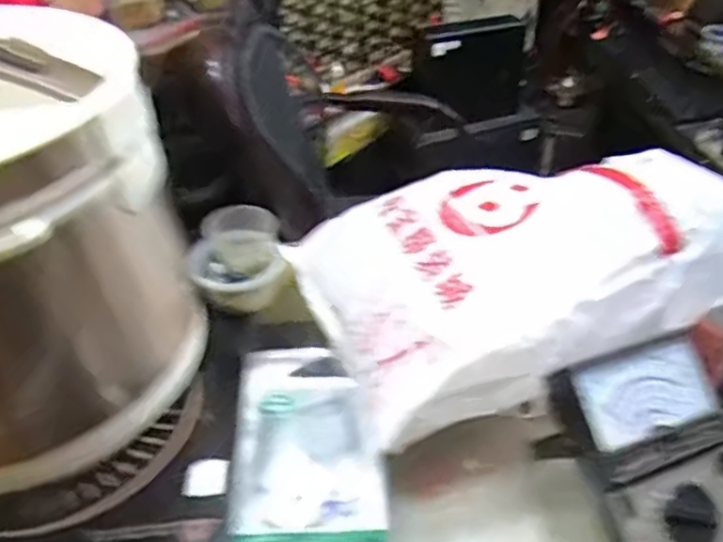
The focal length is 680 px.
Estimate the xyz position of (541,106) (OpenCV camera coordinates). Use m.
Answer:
(0.514, -0.470, 1.897)

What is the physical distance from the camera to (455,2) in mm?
1955

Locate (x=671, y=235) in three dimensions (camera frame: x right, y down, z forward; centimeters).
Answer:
(26.4, -3.0, 55.5)

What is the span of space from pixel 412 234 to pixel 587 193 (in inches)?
6.31

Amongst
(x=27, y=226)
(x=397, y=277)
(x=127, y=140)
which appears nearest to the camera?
(x=27, y=226)

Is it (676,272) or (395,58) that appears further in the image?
(395,58)

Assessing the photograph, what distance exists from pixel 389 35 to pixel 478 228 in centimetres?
134.7

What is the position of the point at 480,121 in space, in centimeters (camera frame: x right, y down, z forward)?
(34.8, -43.4, 194.8)

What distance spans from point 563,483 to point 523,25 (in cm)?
138.0

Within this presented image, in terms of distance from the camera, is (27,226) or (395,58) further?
(395,58)

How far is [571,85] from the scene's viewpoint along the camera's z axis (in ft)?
6.086

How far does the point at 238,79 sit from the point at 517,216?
58.7 centimetres

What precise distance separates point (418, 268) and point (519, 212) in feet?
0.331

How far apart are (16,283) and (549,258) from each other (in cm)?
39.0

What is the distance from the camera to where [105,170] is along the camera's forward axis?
420mm

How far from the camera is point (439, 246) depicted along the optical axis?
590 millimetres

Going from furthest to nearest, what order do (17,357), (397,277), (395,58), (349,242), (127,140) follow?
(395,58)
(349,242)
(397,277)
(17,357)
(127,140)

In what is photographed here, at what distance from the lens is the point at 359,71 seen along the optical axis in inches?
68.67

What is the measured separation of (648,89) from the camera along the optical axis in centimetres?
140.3

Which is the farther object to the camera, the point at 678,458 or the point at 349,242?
the point at 349,242

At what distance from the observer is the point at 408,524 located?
2.098ft

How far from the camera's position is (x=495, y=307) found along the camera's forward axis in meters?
0.525

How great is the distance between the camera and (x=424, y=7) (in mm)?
1913
